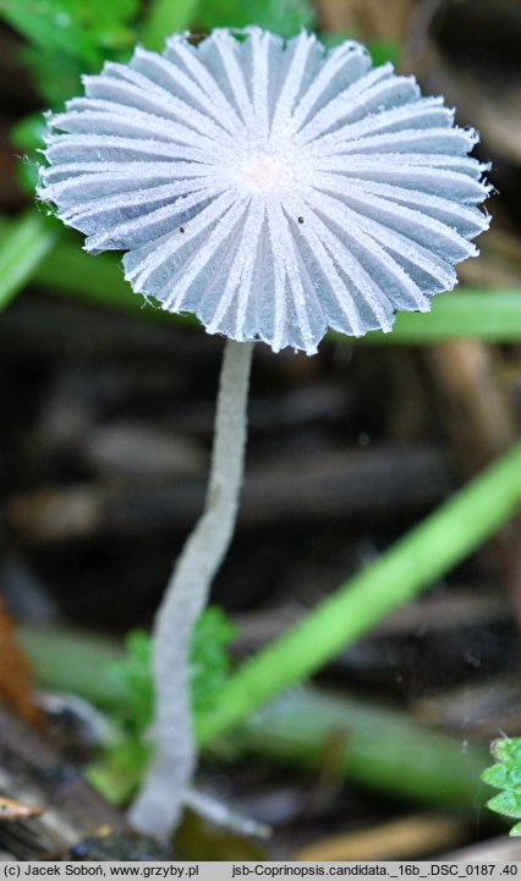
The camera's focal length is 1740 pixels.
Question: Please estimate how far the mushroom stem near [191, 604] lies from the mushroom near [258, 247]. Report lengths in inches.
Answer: Roughly 1.0 in in a straight line.

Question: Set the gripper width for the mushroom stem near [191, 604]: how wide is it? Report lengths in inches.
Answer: Probably around 0.1 in.

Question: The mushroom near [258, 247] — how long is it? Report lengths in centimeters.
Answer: I'd guess 3.9 cm.

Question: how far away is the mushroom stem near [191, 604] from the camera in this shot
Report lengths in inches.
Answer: Close to 3.9 in.

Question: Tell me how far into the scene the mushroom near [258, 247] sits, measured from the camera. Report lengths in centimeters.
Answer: Somewhere near 8.2 cm.

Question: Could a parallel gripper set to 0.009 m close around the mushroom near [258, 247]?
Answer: No

